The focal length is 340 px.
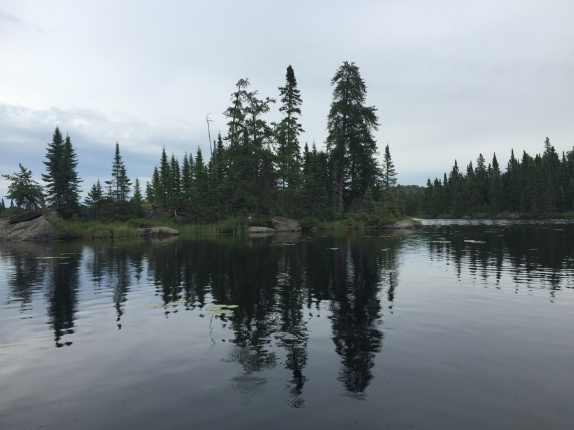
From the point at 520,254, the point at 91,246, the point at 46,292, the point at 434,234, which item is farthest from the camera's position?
the point at 434,234

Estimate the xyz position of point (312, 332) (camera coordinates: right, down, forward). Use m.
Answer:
(0.50, 2.28, 6.54)

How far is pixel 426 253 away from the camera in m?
18.6

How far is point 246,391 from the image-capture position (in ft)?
14.3

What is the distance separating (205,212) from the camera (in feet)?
164

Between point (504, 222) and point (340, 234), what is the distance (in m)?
49.1

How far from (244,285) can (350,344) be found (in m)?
5.72

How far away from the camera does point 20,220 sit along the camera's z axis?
1708 inches

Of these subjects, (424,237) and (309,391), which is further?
(424,237)

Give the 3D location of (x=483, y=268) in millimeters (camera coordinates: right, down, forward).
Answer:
(7728, 2111, 13242)

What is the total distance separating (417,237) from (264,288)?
76.6ft

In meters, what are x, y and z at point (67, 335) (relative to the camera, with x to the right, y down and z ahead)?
(-4.42, 2.43, 6.77)

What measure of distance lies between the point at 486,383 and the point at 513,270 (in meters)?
10.2

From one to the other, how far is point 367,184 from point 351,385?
59569mm

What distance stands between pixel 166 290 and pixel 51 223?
4130 cm

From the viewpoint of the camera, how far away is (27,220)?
43469mm

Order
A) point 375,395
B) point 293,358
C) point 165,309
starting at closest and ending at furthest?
point 375,395
point 293,358
point 165,309

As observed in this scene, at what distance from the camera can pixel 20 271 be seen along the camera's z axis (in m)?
15.5

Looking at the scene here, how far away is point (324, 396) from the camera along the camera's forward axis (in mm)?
4164

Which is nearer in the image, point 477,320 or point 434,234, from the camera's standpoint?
point 477,320

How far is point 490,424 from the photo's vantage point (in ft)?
11.6

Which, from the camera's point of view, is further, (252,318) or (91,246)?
(91,246)

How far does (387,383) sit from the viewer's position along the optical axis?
4453 millimetres
